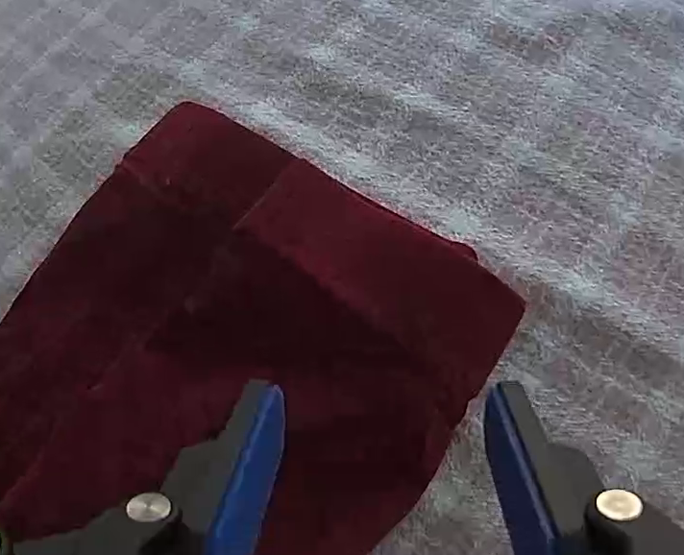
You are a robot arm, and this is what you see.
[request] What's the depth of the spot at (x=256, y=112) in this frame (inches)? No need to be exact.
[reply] 9 in
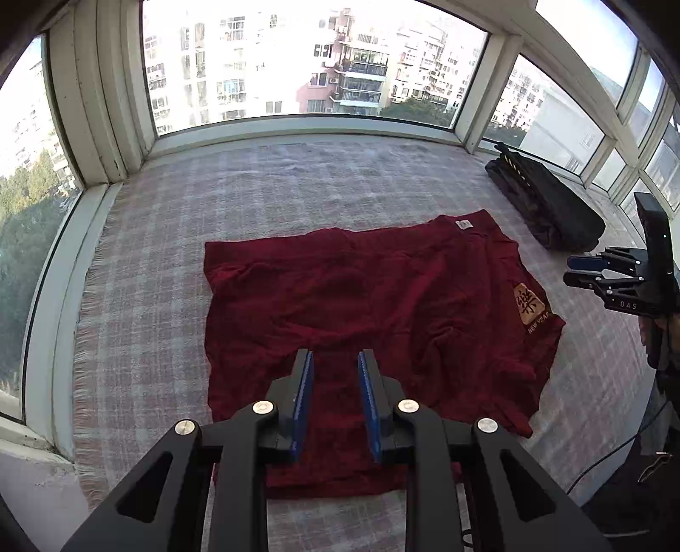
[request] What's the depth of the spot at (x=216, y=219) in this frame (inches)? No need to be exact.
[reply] 11 in
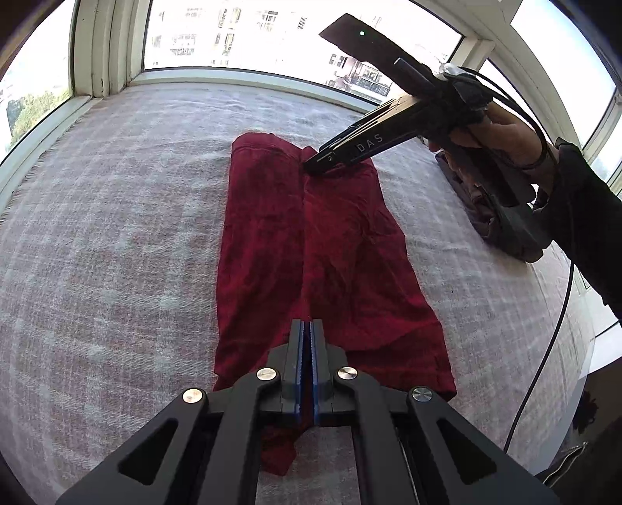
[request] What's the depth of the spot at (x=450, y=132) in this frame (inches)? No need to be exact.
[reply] 5 in
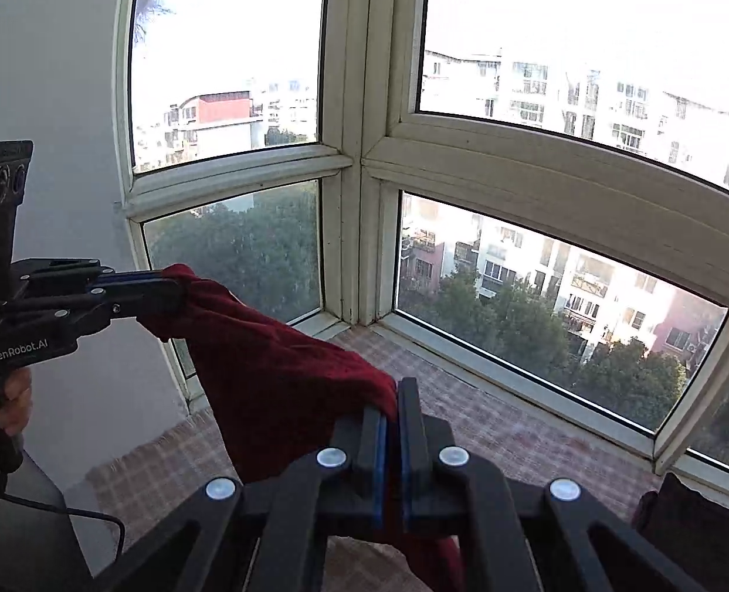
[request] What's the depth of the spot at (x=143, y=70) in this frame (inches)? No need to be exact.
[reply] 14 in
